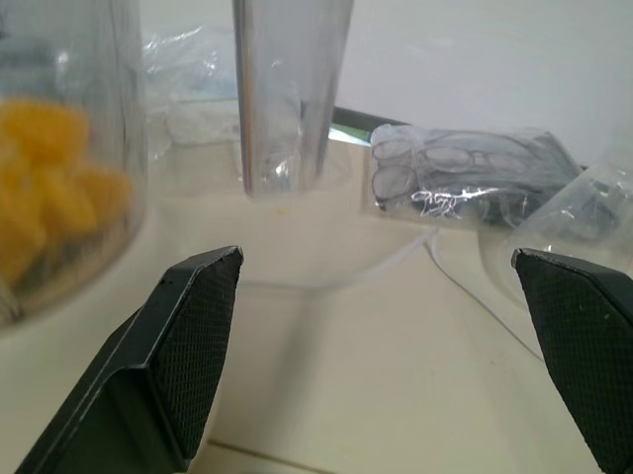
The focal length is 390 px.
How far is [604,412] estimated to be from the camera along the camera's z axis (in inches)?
2.66

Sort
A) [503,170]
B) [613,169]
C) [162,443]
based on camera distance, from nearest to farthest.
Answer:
[162,443], [613,169], [503,170]

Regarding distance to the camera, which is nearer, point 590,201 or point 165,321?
point 165,321

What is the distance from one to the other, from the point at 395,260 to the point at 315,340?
4.42 inches

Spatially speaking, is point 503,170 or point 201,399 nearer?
point 201,399

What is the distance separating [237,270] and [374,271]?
24.0 cm

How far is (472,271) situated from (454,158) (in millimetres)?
130

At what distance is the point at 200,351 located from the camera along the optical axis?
7.3 cm

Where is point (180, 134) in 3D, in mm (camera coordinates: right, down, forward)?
(-124, -96, 367)

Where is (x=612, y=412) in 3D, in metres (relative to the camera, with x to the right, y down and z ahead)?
(0.051, 0.030, 0.066)

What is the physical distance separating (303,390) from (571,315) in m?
0.193

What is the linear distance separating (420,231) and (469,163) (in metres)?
0.095

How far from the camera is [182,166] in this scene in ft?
1.191

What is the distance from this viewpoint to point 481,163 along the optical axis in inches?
15.96

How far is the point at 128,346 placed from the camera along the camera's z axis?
61 millimetres

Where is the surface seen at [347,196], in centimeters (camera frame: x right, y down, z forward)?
(3.6, -4.2, 40.4)

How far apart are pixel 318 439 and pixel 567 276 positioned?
18.7 cm

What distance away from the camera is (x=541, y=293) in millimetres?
90

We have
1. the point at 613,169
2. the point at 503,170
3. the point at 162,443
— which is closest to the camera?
the point at 162,443

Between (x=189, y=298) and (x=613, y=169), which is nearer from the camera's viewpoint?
(x=189, y=298)

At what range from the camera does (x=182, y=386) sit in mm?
66

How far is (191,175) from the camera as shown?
36.5 cm

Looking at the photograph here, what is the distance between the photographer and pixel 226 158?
372 millimetres
